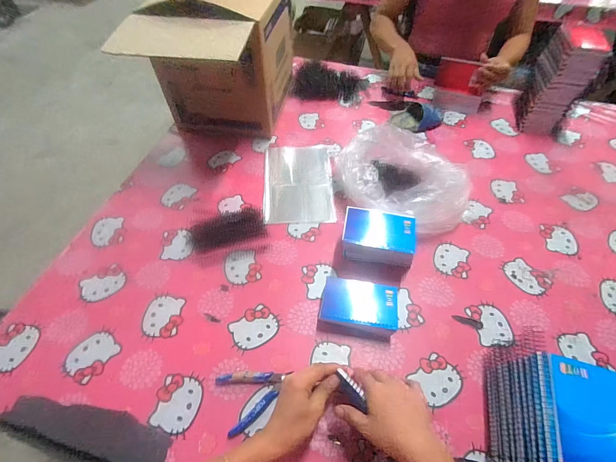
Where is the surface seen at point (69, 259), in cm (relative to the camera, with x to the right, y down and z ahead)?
(-50.7, 6.0, 66.4)

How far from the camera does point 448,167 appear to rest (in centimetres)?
69.7

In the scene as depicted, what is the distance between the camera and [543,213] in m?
0.751

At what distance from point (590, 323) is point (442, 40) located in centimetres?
91.8

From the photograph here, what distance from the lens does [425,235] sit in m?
0.672

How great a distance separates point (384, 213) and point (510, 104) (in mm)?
747

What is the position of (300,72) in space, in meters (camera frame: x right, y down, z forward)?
(-0.025, -0.541, 1.067)

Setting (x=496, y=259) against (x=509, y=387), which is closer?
(x=509, y=387)

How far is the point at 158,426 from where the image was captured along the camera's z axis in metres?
0.485

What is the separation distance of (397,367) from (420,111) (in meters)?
0.724

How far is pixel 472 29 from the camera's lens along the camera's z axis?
0.996 meters

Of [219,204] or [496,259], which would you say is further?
[219,204]

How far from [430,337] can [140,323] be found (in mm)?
536

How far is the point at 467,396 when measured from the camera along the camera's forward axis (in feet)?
1.686

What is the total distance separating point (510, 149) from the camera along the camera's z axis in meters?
0.885

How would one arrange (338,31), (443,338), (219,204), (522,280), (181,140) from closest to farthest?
(443,338) < (522,280) < (219,204) < (181,140) < (338,31)

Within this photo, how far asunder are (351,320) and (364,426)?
0.198 metres

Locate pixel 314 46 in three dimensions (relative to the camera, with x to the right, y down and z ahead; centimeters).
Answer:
(5.3, -150.6, 255.1)

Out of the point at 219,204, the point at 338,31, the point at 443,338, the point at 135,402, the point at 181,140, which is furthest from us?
the point at 338,31

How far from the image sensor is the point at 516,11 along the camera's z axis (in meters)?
0.989

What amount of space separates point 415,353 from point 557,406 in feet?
0.697

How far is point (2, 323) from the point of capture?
0.579 m

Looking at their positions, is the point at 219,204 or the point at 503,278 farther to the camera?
the point at 219,204
